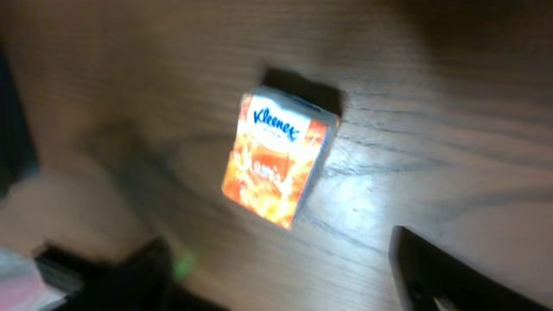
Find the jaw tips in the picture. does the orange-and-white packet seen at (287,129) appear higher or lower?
higher
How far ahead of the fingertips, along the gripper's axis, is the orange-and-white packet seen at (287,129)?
around 7.1 cm
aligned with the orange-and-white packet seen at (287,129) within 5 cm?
yes
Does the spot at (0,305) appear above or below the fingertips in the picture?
below
